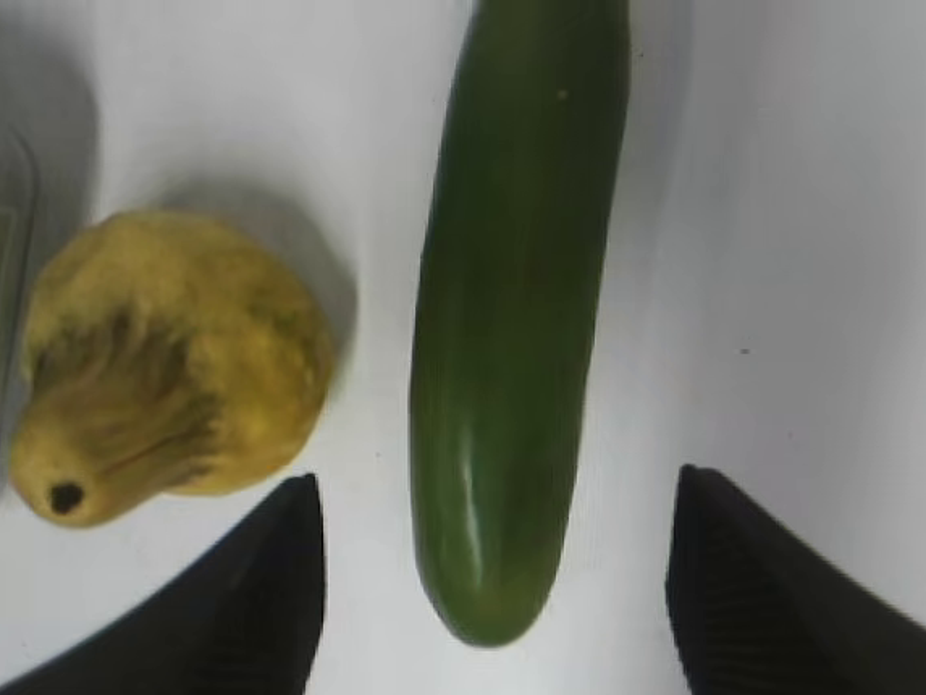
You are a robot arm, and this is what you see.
Estimate the sideways and vertical offset of the lumpy yellow pear at (178, 359) from the gripper's line of sight. Answer in inches. Reply in plain English.
The move is 2.6in left and 0.1in up.
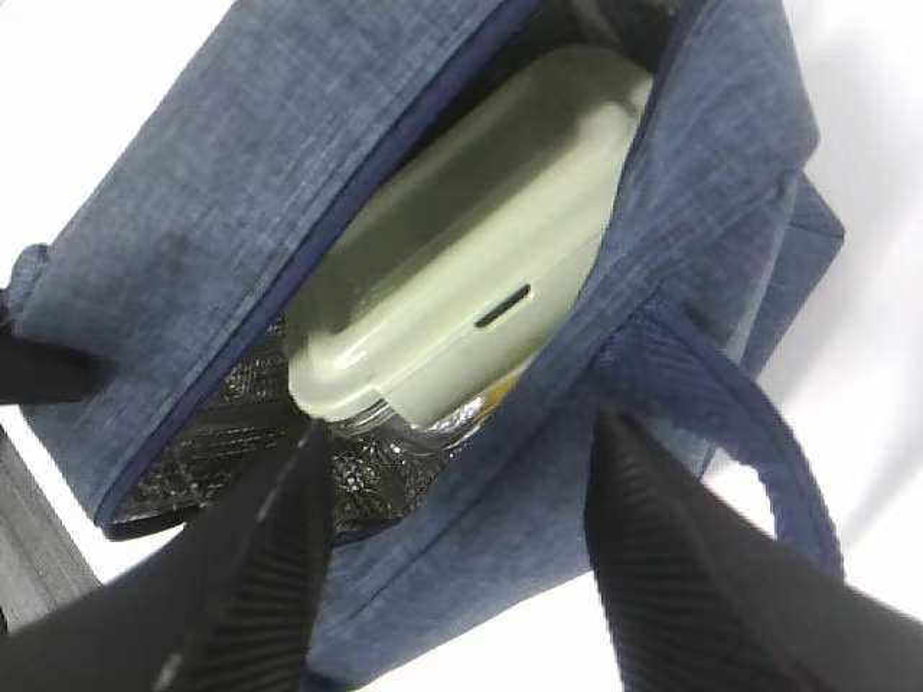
Estimate the sideways and vertical offset of the bag at (303, 104) from the gripper's line of sight. Answer in inches. Reply in plain English.
The move is 1.2in left and 2.1in up.
